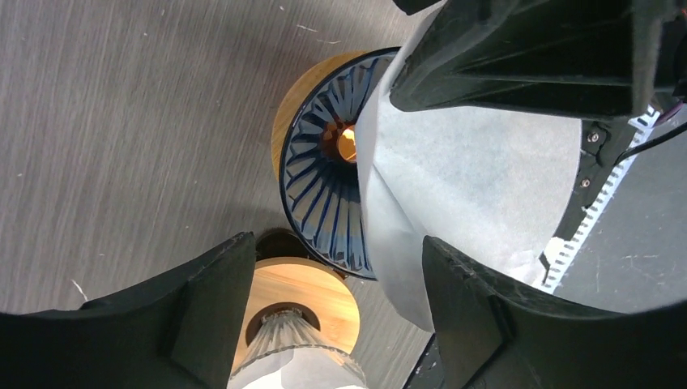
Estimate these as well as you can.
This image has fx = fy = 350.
[request] how far away is point column 483, row 97 from the camera in this shot
Use mm.
[reply] 119 millimetres
[request] i need the depth for point column 217, row 188
Use mm.
[reply] 318 millimetres
[request] Depth reading at point column 24, row 40? Use mm.
[reply] 255 millimetres
[request] How far away does point column 53, row 193 sit from the point where this was shot? Use mm.
[reply] 290 millimetres
[request] How far away from the viewer does point column 667, row 113 sit? Use mm.
[reply] 397 millimetres
